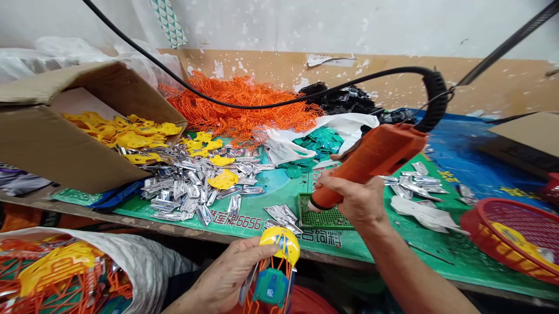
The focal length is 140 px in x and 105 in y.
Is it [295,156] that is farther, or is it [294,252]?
[295,156]

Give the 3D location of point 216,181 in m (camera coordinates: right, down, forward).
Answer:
(-0.142, 0.077, 0.349)

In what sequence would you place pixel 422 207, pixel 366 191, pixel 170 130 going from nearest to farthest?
1. pixel 366 191
2. pixel 422 207
3. pixel 170 130

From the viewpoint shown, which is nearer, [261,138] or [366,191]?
[366,191]

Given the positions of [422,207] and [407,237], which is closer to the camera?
[407,237]

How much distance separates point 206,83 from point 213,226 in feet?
2.32

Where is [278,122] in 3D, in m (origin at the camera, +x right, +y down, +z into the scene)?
(0.019, -0.169, 0.476)

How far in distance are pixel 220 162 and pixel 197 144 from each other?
0.17 meters

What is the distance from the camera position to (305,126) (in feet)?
1.67

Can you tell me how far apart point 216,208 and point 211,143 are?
0.31 metres

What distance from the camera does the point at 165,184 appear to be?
0.34 meters

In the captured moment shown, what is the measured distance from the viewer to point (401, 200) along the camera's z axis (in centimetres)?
32.5

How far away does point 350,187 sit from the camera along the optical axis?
16.1 centimetres

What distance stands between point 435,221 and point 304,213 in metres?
0.27

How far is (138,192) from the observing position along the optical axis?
33.2 cm

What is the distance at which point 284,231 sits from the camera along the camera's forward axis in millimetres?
237

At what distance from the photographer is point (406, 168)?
17.40 inches

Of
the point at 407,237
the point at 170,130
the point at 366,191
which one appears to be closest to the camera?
the point at 366,191

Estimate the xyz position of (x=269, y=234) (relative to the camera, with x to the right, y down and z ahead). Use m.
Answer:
(-0.007, 0.166, 0.230)

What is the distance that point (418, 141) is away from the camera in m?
0.12

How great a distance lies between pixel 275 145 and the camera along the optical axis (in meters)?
0.46

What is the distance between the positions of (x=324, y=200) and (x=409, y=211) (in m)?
0.24

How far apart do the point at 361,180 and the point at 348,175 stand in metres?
0.02
